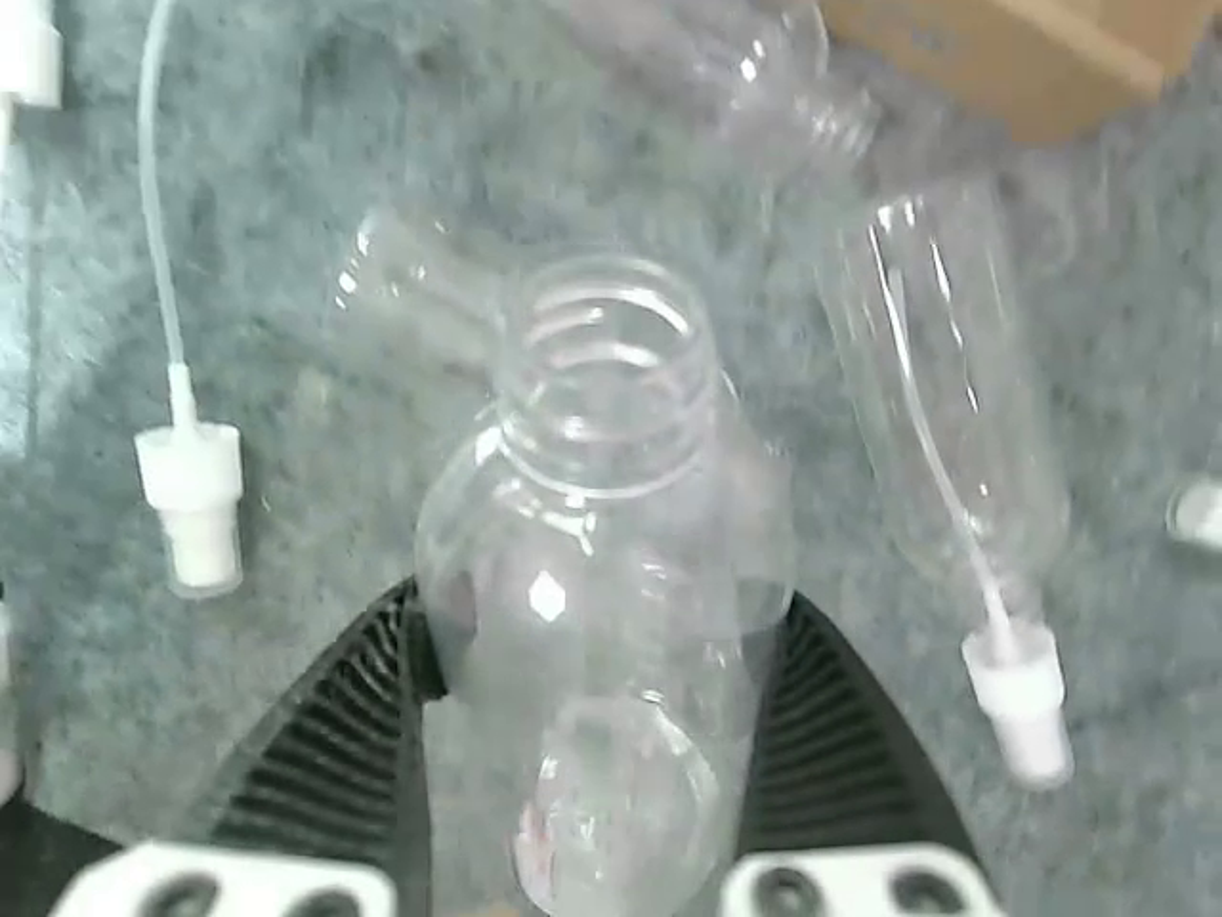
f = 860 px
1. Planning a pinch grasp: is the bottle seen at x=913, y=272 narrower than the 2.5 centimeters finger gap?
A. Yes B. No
B
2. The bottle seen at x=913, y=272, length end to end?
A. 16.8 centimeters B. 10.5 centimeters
A
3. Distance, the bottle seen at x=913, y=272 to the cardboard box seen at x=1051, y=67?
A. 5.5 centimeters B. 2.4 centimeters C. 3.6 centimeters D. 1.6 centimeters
A
